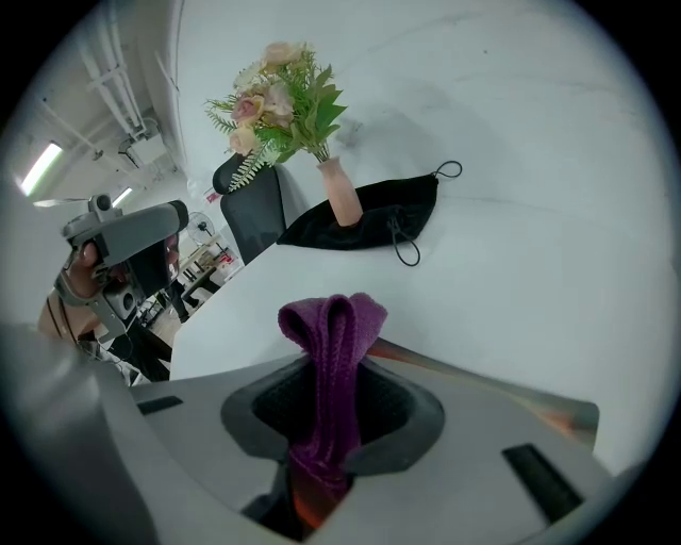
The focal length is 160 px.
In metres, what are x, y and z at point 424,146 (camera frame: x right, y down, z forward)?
(0.158, -0.236, 0.236)

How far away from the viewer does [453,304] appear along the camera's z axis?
128 mm

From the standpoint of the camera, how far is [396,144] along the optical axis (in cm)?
26.5

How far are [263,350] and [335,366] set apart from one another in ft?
0.42

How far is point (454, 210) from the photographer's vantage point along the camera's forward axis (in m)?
0.23

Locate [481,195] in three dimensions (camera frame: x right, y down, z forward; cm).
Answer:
(26.2, -14.2, 22.4)

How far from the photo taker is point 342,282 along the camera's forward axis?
0.21m

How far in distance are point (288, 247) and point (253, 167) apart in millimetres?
212

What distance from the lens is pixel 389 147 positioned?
0.28 meters

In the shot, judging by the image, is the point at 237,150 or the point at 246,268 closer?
the point at 237,150

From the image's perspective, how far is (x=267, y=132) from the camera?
0.15 meters

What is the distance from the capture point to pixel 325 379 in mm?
83

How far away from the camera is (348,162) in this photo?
36.5 centimetres

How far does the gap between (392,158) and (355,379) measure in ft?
1.27

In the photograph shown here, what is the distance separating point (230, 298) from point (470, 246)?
42.2cm

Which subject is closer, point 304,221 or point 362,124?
point 362,124

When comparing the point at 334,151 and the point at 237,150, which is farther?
the point at 334,151

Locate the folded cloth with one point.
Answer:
(332,319)
